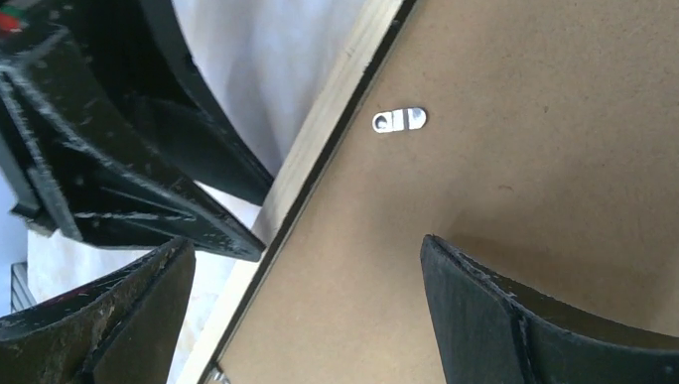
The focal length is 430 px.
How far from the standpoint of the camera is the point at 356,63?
0.529 feet

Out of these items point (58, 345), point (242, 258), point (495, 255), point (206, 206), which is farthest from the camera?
point (242, 258)

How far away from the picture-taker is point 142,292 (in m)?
0.101

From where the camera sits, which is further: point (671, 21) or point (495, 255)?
point (495, 255)

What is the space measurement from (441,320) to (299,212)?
0.089 m

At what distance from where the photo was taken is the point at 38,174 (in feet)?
0.506

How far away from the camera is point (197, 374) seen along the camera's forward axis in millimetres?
264

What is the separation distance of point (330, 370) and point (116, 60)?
164 millimetres

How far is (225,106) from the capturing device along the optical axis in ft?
0.798

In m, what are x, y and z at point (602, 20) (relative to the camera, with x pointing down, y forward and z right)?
(-0.049, 0.124, 0.075)

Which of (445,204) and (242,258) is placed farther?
(242,258)

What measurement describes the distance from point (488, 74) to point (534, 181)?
1.49 inches

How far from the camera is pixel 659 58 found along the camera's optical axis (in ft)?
0.386

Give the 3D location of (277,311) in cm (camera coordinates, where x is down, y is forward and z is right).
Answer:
(6.0, 21.8, -3.2)

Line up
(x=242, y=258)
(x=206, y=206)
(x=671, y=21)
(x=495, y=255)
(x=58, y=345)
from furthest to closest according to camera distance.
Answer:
(x=242, y=258)
(x=206, y=206)
(x=495, y=255)
(x=671, y=21)
(x=58, y=345)

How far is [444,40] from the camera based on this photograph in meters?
0.152

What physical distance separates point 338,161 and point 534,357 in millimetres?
118

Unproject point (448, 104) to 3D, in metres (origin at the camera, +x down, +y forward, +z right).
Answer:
(-0.031, 0.153, 0.038)

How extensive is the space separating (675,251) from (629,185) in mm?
20

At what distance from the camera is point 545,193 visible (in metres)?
0.138

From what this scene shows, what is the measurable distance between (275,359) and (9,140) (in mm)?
155

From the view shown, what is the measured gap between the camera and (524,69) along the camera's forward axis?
13.8cm

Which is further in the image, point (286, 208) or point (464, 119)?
point (286, 208)
